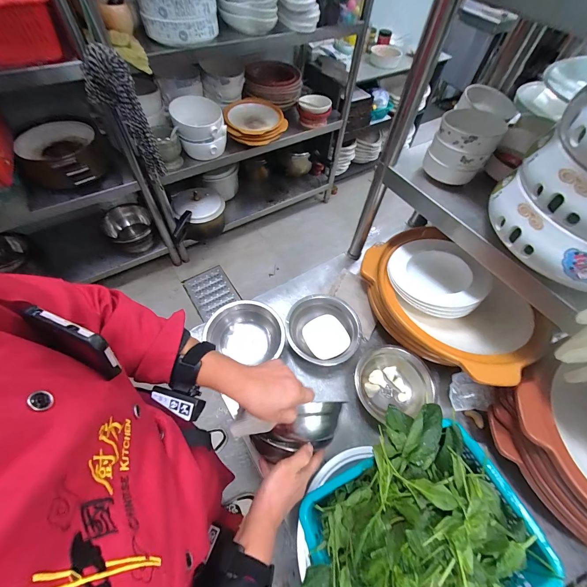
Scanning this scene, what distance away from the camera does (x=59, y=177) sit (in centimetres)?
108.6

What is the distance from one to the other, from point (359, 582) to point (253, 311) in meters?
0.470

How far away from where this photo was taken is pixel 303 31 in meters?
1.186

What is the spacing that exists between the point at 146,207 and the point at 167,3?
92.7 centimetres

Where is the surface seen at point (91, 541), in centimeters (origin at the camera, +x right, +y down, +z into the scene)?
(-12.7, 15.6, 17.8)

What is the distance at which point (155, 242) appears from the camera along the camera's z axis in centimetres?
157.3

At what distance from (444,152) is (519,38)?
288 mm

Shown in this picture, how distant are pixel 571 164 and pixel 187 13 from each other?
1.146 meters

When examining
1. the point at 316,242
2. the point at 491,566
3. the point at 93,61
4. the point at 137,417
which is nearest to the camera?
the point at 137,417

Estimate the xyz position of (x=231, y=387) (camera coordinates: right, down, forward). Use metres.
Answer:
(-0.081, 0.124, 0.374)

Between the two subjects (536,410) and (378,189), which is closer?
(536,410)

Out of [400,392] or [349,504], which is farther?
[400,392]

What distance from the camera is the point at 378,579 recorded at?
36.2cm

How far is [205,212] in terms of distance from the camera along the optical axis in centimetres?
151.9

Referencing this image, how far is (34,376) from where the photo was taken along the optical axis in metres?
0.204

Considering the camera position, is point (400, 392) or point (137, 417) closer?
point (137, 417)

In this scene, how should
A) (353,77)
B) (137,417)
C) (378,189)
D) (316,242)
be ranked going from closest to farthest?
(137,417)
(378,189)
(353,77)
(316,242)

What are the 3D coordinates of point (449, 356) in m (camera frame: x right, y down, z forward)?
(0.298, 0.121, 0.540)

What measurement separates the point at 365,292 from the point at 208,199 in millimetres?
1169

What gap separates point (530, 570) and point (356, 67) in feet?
6.866

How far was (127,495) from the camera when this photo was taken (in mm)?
217

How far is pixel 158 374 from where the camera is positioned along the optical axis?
0.364 metres

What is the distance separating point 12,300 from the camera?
23.4 centimetres
